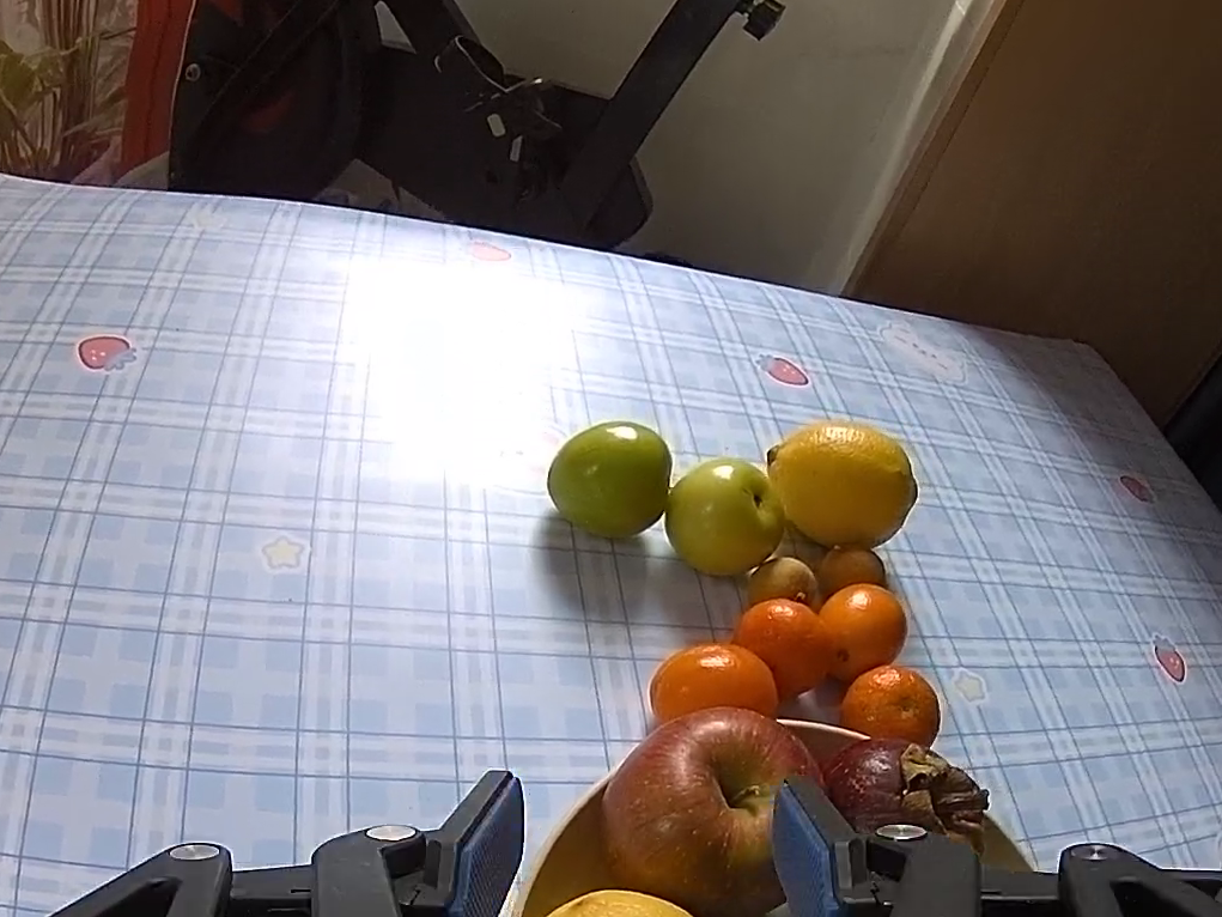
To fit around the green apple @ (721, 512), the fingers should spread 44 mm.
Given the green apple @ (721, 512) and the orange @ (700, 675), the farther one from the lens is the green apple.
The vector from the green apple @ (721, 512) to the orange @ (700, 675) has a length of 72 mm.
